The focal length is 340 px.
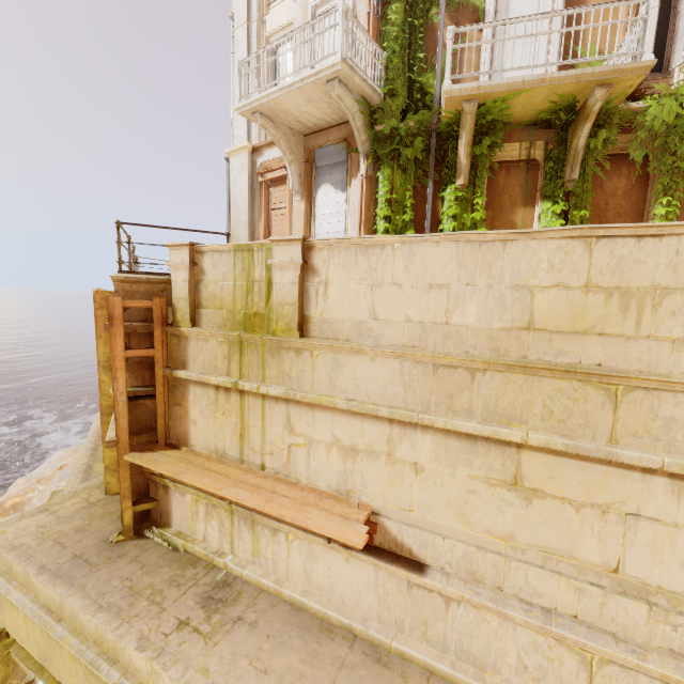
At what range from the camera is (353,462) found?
511cm

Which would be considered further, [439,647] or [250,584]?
[250,584]

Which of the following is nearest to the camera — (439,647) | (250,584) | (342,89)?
(439,647)

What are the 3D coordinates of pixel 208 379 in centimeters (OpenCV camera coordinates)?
(-236, 67, 607)

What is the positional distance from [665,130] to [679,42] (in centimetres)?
220

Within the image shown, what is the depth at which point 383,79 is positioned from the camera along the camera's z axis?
852cm

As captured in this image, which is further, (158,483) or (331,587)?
(158,483)

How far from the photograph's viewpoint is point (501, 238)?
4.04 m

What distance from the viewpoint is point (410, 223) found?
8.92 meters

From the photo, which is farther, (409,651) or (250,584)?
(250,584)

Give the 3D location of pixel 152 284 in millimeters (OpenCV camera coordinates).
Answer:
(-3675, -1108, 6625)

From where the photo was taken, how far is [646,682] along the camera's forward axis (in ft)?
11.8

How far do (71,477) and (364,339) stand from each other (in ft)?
32.8

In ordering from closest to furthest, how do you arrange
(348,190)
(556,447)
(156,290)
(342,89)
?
1. (556,447)
2. (156,290)
3. (342,89)
4. (348,190)

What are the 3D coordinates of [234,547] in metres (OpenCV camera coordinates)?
(-1.91, 3.66, 6.08)

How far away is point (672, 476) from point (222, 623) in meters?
6.06

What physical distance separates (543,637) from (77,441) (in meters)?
23.3

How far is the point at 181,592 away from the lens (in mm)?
5551

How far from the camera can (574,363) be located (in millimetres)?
3869

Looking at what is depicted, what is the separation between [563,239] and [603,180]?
6.11 metres

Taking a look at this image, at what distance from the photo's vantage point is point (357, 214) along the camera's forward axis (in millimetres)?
9406

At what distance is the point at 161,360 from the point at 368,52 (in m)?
8.36

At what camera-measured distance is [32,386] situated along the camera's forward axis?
97.6ft
